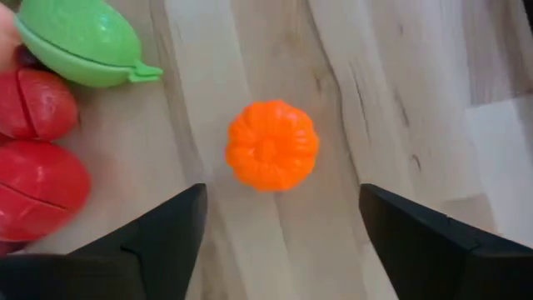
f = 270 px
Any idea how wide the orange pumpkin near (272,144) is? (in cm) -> About 5.0 centimeters
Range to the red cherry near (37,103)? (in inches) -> About 6.0 inches
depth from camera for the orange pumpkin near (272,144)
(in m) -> About 0.144 meters
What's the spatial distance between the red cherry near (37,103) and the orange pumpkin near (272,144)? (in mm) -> About 135 millimeters
